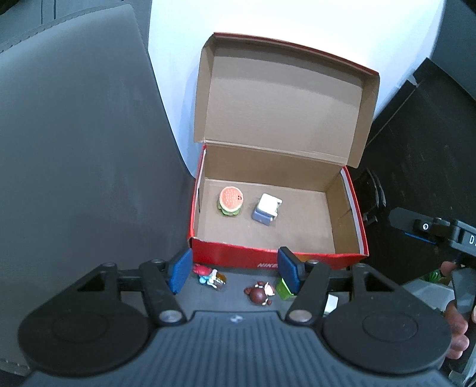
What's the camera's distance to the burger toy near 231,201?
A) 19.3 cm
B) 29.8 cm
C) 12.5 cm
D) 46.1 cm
D) 46.1 cm
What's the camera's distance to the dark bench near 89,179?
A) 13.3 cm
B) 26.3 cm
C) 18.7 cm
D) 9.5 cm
C) 18.7 cm
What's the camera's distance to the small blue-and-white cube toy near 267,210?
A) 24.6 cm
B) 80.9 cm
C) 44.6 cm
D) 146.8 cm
C) 44.6 cm
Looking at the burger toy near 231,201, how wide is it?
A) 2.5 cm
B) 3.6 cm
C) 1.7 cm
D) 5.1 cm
D) 5.1 cm
